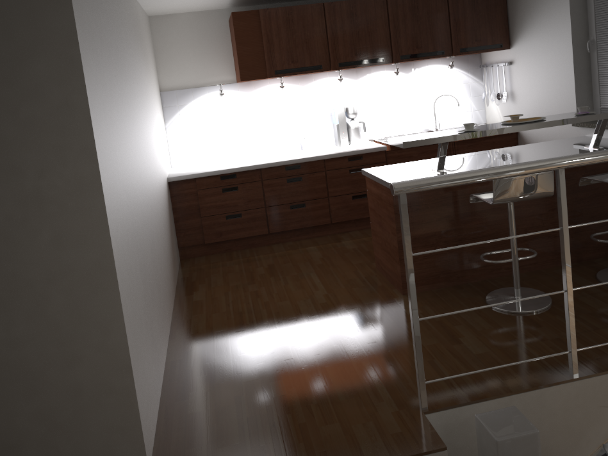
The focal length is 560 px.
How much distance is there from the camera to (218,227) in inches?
210

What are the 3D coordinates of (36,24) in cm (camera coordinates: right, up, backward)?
(-100, 76, -200)

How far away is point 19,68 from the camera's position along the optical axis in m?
2.03

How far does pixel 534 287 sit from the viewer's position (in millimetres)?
3812

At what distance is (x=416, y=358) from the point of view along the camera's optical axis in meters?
2.63

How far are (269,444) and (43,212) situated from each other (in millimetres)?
1367

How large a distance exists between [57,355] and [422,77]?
4799mm

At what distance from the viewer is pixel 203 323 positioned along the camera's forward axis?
3.90 metres

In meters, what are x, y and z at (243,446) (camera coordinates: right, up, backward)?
(-0.26, -0.93, -2.60)

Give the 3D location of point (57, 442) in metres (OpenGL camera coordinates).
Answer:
(-0.99, -0.85, -2.40)

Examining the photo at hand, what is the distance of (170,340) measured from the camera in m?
3.71

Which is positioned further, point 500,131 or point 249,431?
point 500,131

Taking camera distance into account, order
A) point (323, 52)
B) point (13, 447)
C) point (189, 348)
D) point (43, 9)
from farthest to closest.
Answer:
point (323, 52) → point (189, 348) → point (13, 447) → point (43, 9)

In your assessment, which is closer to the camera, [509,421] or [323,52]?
[509,421]

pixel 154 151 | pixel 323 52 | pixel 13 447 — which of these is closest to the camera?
pixel 13 447

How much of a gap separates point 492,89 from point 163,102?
3452 millimetres

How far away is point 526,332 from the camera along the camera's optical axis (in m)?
3.25

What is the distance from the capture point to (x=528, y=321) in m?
3.37

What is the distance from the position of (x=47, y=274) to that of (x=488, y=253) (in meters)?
2.67

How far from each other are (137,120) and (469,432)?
253 cm

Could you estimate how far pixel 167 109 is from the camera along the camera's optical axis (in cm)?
558

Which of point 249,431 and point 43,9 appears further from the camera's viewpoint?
point 249,431

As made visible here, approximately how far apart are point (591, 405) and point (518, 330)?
21.7 inches
